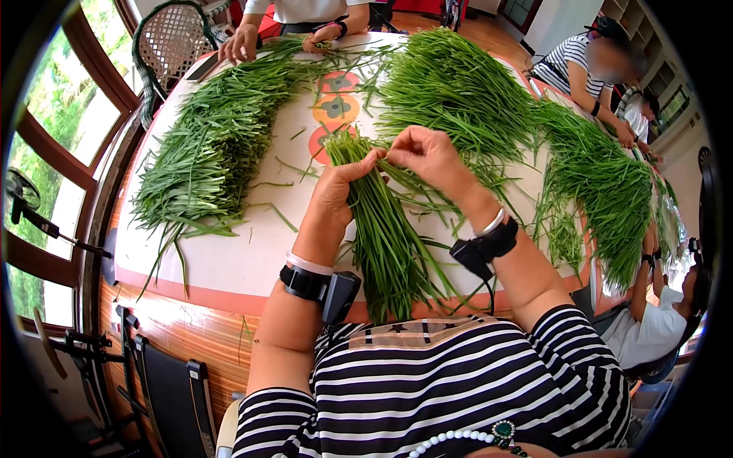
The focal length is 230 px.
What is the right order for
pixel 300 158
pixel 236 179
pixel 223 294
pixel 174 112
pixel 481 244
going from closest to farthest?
1. pixel 481 244
2. pixel 223 294
3. pixel 236 179
4. pixel 300 158
5. pixel 174 112

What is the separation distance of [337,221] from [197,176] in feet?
0.803

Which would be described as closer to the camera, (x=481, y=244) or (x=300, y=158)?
(x=481, y=244)

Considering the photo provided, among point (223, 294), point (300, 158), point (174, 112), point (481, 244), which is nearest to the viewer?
point (481, 244)

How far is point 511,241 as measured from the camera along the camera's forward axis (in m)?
0.261

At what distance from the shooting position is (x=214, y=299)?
319mm

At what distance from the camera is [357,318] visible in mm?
323

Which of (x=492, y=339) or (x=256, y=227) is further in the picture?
(x=256, y=227)

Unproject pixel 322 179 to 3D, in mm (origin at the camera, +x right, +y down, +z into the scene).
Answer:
(-52, -49, 296)

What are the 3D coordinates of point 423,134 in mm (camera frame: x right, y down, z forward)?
(79, -109, 285)

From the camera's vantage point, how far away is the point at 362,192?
31.4cm

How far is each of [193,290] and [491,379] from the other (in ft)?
1.483

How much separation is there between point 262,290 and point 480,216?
334 mm

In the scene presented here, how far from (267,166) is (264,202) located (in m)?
0.073

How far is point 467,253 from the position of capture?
0.294 meters

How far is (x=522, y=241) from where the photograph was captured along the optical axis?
0.259 m

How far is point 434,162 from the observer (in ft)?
0.902

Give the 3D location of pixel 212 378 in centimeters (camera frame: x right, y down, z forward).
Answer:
(-76.0, 81.1, 78.2)

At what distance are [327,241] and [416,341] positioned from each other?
0.560ft

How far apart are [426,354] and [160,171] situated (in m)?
0.546

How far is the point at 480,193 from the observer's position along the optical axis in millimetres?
264

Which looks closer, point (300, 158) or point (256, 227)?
point (256, 227)

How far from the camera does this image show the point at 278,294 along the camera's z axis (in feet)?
0.906
